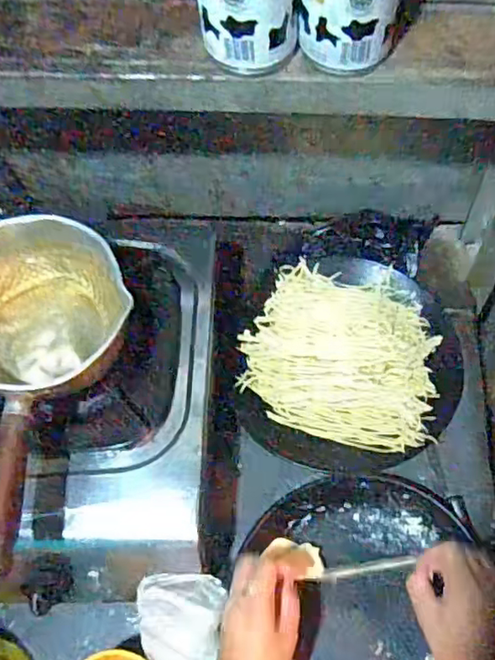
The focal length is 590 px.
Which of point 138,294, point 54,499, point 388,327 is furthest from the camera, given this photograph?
point 388,327

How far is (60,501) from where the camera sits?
1.679ft

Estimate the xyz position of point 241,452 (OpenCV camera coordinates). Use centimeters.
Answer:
(-0.4, 13.4, 62.7)

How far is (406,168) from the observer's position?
68.4cm

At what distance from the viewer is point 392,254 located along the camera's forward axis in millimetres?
715

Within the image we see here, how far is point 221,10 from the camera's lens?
45.7cm

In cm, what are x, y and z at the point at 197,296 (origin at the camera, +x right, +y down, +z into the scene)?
(-4.5, -2.9, 60.7)

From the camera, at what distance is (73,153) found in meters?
0.665

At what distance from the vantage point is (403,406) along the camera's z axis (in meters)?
0.628

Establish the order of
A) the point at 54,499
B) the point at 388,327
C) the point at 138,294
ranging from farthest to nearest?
the point at 388,327 > the point at 138,294 > the point at 54,499

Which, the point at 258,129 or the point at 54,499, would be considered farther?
the point at 258,129

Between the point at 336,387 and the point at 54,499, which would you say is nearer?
the point at 54,499

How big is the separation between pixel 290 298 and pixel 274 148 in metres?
0.163

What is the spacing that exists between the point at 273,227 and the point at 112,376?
0.933ft

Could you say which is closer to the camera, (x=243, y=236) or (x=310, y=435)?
(x=310, y=435)

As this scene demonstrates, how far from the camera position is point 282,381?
659mm

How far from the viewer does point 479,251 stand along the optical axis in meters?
0.670

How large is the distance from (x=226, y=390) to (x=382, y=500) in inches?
8.15

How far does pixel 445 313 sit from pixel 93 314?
385mm

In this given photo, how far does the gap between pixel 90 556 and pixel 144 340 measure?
0.668 ft

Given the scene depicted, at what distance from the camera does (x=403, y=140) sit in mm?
670

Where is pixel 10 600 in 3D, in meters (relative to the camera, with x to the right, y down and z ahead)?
(-0.236, 0.274, 0.584)

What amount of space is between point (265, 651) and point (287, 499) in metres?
0.184
